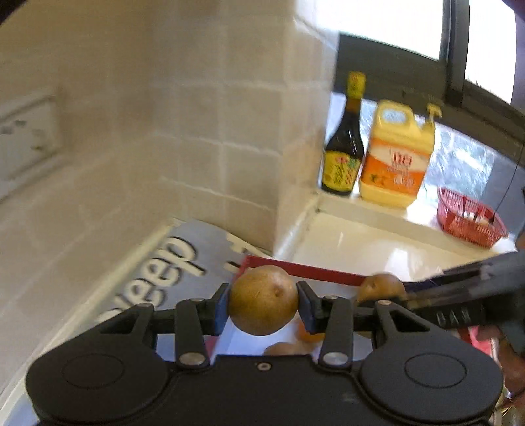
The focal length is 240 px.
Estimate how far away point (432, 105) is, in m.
0.37
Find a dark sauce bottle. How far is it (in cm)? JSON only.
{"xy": [345, 144], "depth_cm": 46.0}
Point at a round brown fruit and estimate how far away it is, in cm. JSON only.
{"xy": [263, 300], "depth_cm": 12.2}
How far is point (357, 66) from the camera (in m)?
0.39
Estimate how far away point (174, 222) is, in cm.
38.4
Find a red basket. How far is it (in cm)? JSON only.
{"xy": [469, 221], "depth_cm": 38.9}
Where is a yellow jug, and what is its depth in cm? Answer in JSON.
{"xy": [395, 154], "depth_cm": 42.5}
